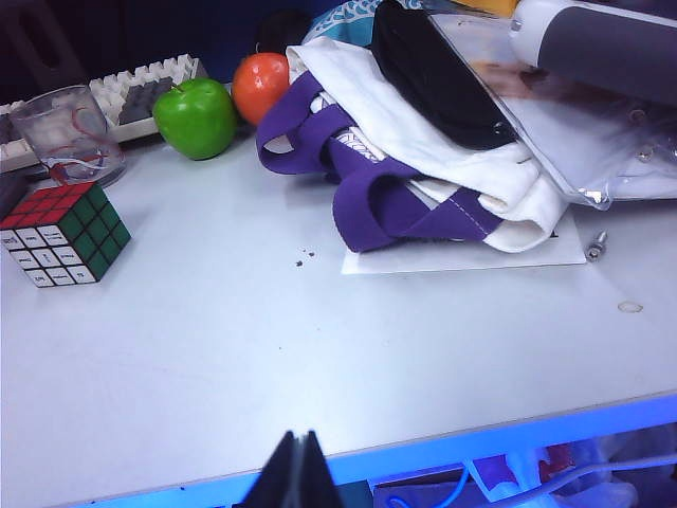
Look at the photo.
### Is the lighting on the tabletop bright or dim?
Bright, with a cool bluish tint.

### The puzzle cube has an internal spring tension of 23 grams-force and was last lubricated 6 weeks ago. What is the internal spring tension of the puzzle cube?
The puzzle cube's internal spring tension is 23 grams-force.

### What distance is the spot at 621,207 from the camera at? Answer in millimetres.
313

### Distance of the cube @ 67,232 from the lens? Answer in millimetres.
343

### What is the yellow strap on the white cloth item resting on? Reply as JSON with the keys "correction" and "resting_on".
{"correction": "The strap is purple, not yellow.", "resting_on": "a white sheet on the table"}

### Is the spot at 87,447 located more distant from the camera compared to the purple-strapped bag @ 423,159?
no

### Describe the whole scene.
A white tabletop holds a puzzle cube, a clear cup, a keyboard, a green apple and a red-orange fruit toward the left and back. A white cloth item with purple straps lies near a black pouch and a clear plastic sleeve on the right, with a small screw close by. The dark tips of a gripper show at the bottom edge, and cables are visible below the table's edge.

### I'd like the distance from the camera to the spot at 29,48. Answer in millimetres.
605

